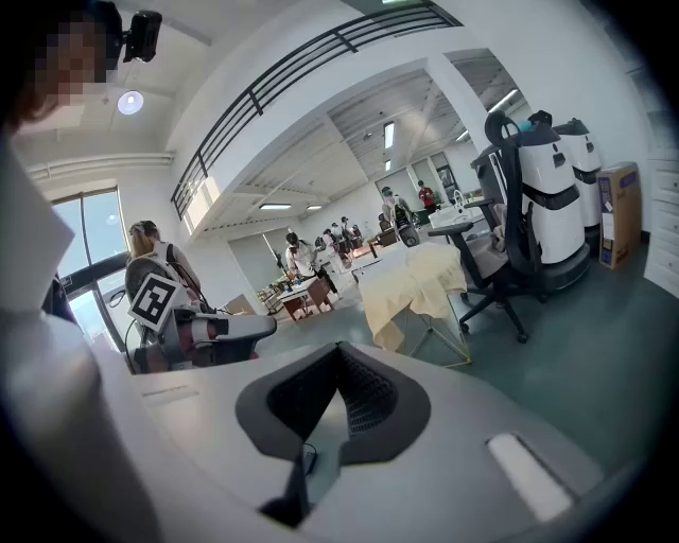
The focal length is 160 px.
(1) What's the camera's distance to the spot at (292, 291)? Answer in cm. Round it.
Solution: 237cm, roughly.
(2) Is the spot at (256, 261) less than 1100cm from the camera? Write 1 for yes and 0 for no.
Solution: 1
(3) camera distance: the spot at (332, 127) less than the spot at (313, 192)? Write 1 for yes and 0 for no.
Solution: 1
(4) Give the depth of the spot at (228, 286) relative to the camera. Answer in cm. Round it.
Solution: Looks like 361cm.
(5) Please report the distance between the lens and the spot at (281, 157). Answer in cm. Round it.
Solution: I'd estimate 242cm.
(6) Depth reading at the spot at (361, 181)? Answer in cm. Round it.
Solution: 507cm or so.
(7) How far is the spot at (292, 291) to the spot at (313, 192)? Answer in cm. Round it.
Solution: Straight line: 389cm.
